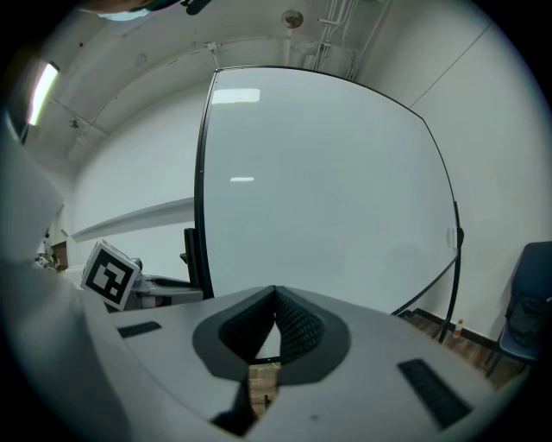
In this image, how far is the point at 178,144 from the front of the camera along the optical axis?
90.4 centimetres

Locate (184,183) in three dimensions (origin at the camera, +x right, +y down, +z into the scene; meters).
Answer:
(-0.734, -0.292, 0.871)

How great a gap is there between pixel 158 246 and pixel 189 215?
0.432 meters

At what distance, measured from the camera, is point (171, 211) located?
96.7 cm

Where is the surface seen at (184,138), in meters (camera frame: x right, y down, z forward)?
(-0.850, -0.745, 0.912)

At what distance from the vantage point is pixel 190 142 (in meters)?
0.911

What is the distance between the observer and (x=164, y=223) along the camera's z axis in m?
0.941

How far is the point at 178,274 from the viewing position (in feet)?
3.039

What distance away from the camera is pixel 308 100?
30.7cm

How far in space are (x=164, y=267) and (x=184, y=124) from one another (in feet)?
4.449

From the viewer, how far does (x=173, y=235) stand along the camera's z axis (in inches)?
37.44

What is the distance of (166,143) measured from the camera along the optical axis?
90.1 centimetres

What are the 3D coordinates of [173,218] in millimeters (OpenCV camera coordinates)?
(-914, -15, 965)

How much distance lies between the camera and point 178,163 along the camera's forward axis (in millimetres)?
886
